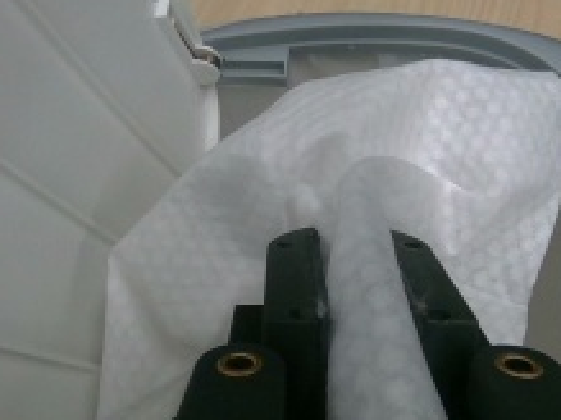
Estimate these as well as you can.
closer to camera (pixel x=329, y=21 vs pixel x=93, y=221): Pixel x=93, y=221
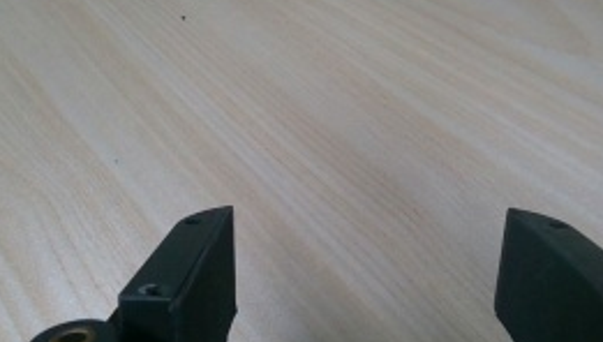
closer to camera (pixel x=61, y=105 vs pixel x=477, y=257): Pixel x=477, y=257
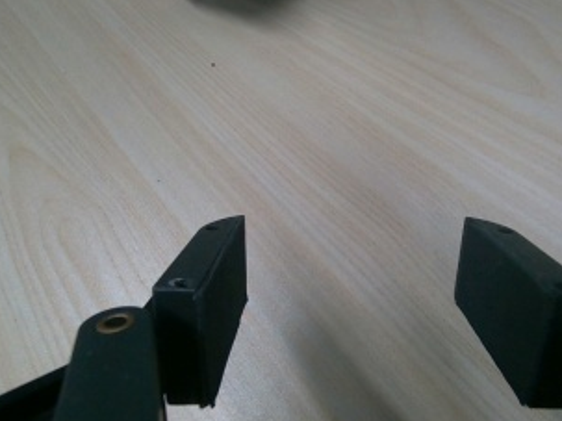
closer to camera (pixel x=331, y=203 vs pixel x=208, y=369): Pixel x=208, y=369
